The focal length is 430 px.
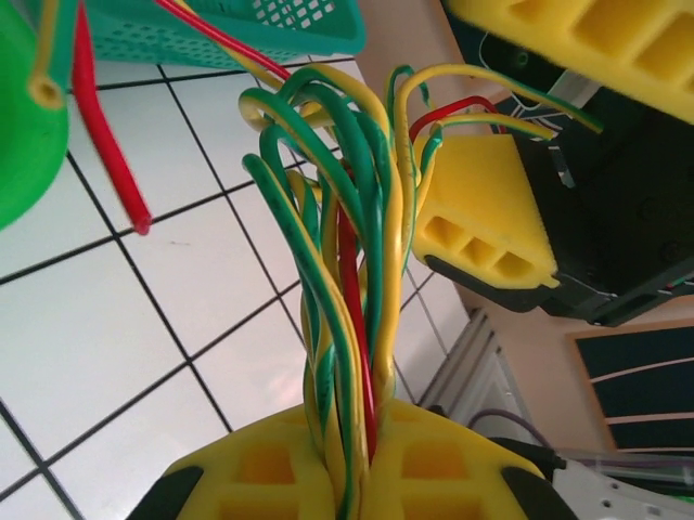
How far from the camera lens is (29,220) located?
0.829 ft

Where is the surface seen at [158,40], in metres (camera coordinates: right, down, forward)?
(-0.123, -0.147, 0.281)

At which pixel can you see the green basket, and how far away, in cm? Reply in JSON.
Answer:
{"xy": [22, 118], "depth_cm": 18.0}

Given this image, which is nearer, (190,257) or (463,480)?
(463,480)

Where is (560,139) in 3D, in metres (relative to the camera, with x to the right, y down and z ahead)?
(0.079, -0.045, 0.156)

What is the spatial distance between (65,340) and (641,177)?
11.51 inches

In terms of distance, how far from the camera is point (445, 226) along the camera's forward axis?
5.10 inches

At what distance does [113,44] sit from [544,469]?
1.472ft

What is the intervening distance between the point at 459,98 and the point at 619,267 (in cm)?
49.8

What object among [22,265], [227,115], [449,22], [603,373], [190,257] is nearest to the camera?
[22,265]

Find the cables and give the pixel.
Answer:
(347, 249)

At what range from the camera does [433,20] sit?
546mm

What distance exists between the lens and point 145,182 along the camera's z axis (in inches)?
12.26

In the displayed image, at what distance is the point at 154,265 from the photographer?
0.30 meters

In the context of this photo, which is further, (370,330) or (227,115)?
(227,115)

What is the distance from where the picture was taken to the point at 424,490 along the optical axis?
59 millimetres

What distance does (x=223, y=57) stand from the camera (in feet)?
1.16

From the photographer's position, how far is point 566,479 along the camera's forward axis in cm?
33.8

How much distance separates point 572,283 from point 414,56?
1.750 feet
